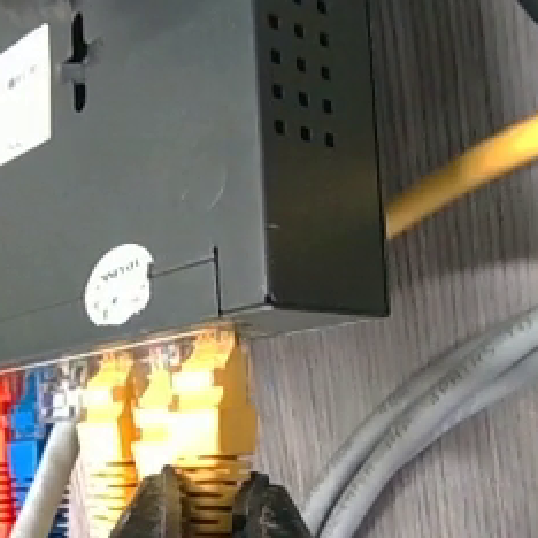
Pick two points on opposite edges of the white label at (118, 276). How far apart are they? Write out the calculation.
True span ≈ 1.2 cm
Edge pixels: (118, 247), (118, 325)
Apparent span = 325 − 247 = 78 px
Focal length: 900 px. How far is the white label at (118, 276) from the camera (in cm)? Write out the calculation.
Depth = focal length × true span ÷ apparent span = 900 × 1.2 ÷ 78 = 13.8 cm
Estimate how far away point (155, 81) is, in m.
0.14
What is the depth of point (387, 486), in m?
0.21
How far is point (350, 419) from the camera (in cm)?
20.7
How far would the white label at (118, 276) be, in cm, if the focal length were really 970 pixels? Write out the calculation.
Depth = focal length × true span ÷ apparent span = 970 × 1.2 ÷ 78 = 14.9 cm
